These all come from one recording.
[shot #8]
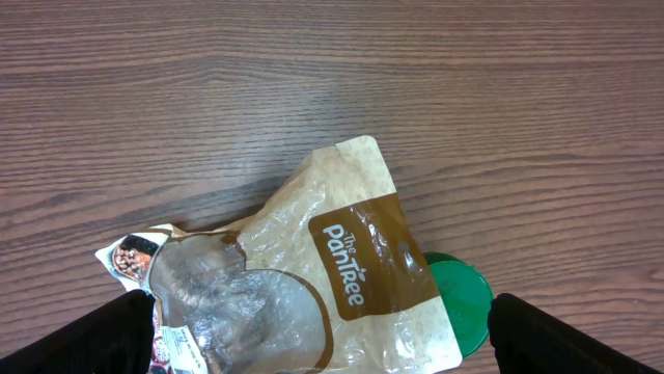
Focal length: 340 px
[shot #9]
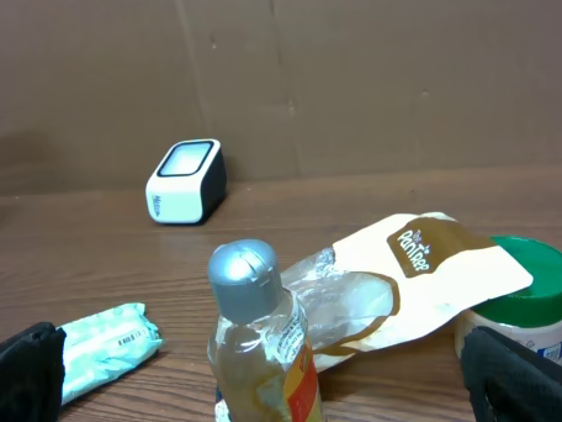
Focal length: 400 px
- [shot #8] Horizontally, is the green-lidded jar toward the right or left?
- right
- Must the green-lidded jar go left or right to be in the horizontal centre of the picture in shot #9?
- left
